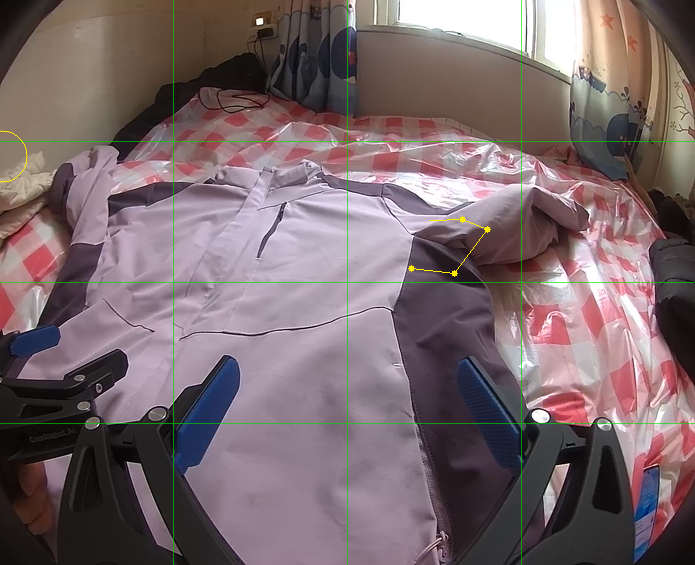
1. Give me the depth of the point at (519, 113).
~749 millimeters.
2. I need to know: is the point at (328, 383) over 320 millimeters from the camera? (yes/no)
No.
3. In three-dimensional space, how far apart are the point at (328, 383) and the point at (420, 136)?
~777 millimeters.
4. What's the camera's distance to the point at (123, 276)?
~253 millimeters.
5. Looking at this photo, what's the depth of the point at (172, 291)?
~239 millimeters.
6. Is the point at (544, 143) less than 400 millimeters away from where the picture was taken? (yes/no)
No.
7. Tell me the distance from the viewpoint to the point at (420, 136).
~702 millimeters.
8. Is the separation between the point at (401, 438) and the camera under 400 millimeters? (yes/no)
Yes.
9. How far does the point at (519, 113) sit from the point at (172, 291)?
~1230 millimeters.
